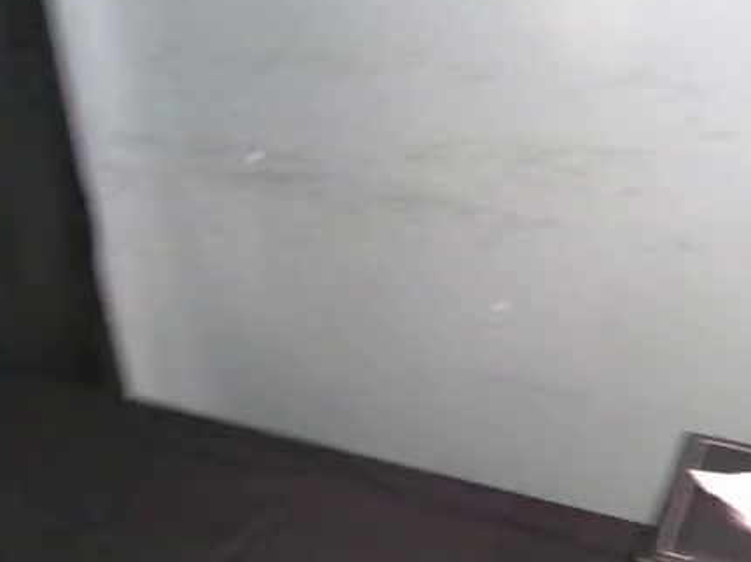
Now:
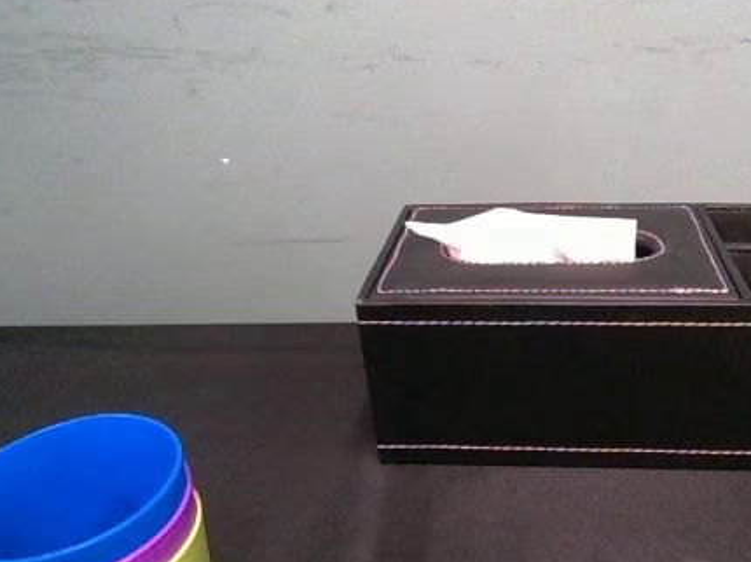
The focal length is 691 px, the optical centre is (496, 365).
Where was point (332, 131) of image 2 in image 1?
[605, 299]
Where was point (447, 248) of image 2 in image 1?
[730, 510]
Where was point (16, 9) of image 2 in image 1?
[366, 161]
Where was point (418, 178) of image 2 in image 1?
[678, 356]
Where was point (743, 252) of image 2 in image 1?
out of view
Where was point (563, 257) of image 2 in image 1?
out of view
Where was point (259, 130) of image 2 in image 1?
[538, 286]
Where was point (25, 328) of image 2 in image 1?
[314, 446]
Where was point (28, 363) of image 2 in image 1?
[313, 486]
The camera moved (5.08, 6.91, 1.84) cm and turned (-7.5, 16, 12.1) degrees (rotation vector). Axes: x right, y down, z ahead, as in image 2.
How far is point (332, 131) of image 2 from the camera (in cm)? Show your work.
In image 1: (605, 299)
Lens distortion: small
With the camera's turn undone = (605, 299) rotated by (7.5, -16, -12.1) degrees = (386, 205)
Shift in y = 205 - 131 = 74 px
Pixels from centre = 205 - 365 = -160 px
Depth = (focal length × move down - pixels from centre × move ahead) / shift = (691 × 6.91 - (-160) × 1.84) / 74 = (4774.81 - (-294.4)) / 74 = 5069.21 / 74 = 68.5 cm
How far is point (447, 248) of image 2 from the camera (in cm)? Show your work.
In image 1: (730, 510)
Lens distortion: small
With the camera's turn undone = (730, 510) rotated by (7.5, -16, -12.1) degrees = (542, 383)
Shift in y = 383 - 248 = 135 px
Pixels from centre = 383 - 365 = 18 px
Depth = (focal length × move down - pixels from centre × move ahead) / shift = (691 × 6.91 - 18 × 1.84) / 135 = (4774.81 - 33.12) / 135 = 4741.69 / 135 = 35.1 cm
